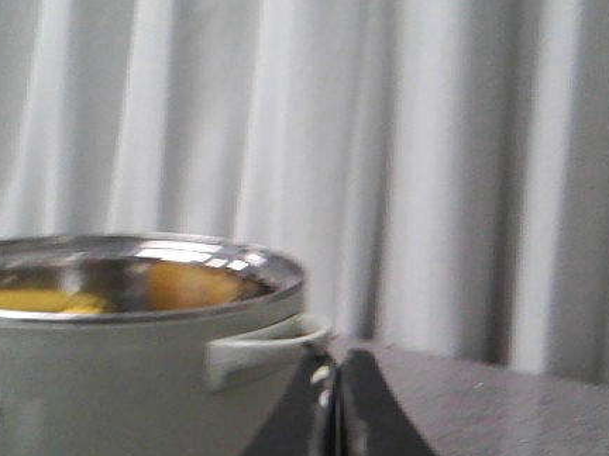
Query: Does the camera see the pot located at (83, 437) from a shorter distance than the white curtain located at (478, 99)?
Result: Yes.
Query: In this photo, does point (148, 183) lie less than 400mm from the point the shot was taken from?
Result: No.
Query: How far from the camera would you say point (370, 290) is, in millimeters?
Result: Estimated at 789mm.
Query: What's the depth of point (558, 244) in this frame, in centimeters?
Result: Point (558, 244) sits about 67.8cm away.
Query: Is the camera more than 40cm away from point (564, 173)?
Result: Yes.
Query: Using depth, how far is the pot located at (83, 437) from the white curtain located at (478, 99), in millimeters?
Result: Best guess: 530mm.
